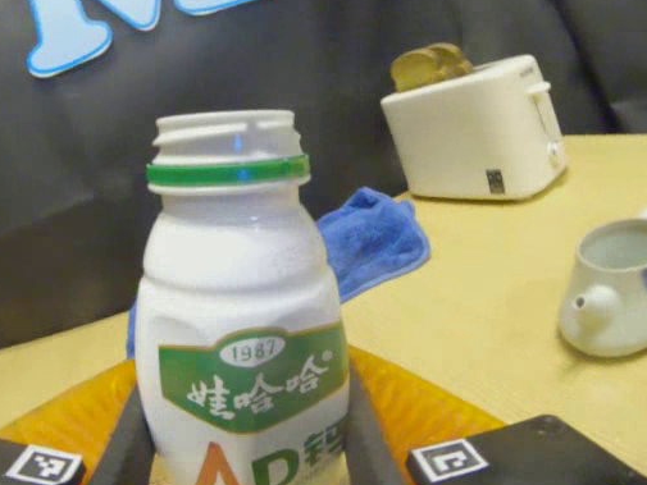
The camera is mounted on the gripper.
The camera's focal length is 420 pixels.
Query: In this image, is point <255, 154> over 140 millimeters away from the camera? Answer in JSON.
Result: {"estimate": false}
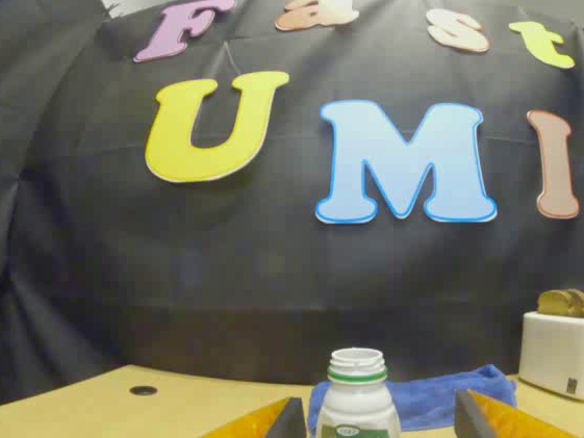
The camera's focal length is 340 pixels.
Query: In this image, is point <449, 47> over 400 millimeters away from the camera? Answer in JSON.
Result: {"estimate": true}
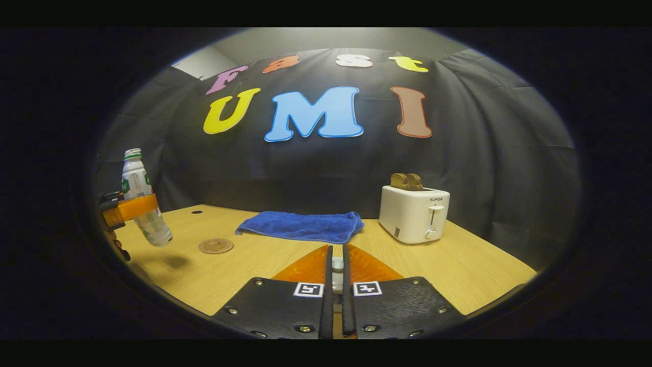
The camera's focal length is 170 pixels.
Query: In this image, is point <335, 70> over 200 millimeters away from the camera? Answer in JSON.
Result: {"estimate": true}
